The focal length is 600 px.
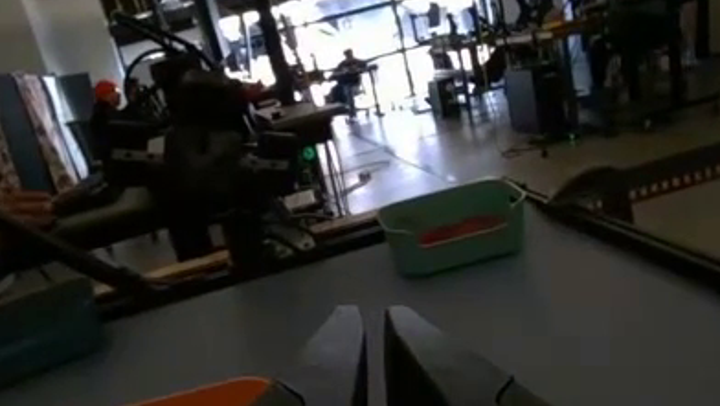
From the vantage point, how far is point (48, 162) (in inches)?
178.42

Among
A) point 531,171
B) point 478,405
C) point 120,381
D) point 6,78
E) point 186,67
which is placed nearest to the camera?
point 478,405

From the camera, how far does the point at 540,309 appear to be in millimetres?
523

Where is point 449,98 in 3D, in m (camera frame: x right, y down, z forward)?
(0.758, -0.900, 5.265)

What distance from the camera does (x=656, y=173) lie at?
330.9cm

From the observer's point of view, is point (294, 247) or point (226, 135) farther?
point (294, 247)

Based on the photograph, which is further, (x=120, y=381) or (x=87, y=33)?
(x=87, y=33)

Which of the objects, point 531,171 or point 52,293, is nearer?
point 52,293

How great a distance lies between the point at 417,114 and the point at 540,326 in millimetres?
4967

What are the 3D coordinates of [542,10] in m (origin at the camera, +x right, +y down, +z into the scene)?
(1.424, -1.511, 4.836)

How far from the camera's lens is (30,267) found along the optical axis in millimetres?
712

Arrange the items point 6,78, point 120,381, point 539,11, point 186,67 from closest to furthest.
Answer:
1. point 120,381
2. point 186,67
3. point 6,78
4. point 539,11

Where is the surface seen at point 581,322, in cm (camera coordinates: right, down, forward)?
(17.8, 9.8, 48.9)

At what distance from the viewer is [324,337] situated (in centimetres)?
8.9

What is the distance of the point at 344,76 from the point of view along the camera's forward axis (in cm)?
492.8

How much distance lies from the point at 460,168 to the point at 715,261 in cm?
343.2

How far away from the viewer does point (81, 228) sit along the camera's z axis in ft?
3.60

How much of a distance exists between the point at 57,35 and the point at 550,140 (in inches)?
151.15

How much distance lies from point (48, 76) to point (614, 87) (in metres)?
4.34

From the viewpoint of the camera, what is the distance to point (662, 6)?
435.8 cm

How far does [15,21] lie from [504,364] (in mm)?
5088

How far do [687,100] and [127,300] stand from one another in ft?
14.99

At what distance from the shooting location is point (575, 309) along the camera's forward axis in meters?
0.51
